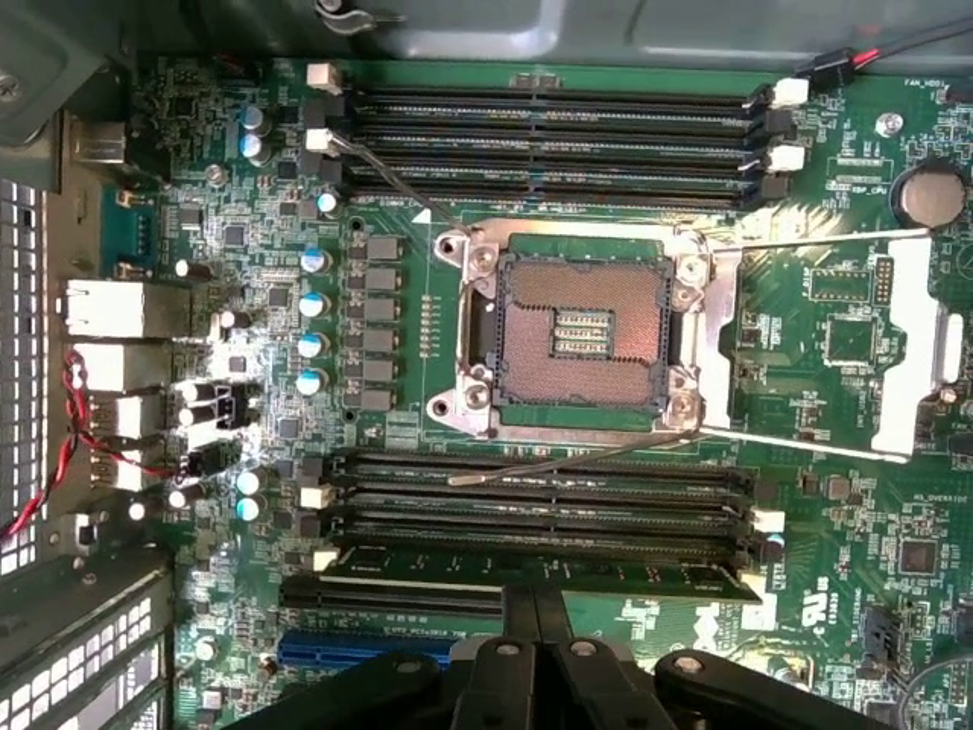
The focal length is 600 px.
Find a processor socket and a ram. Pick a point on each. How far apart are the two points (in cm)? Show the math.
Processor socket: pixel (586, 326), depth ≈ 20.7 cm
Ram: pixel (639, 575), depth ≈ 19.2 cm
Offset across the image ≈ 8.3 cm
Depth offset = 20.7 - 19.2 = 1.5 cm
Total distance = √(offset across the image² + depth offset²) = √(8.3² + 1.5²) = 8.4 cm
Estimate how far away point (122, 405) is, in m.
0.20
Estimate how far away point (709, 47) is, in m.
0.19
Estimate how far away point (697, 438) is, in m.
0.20
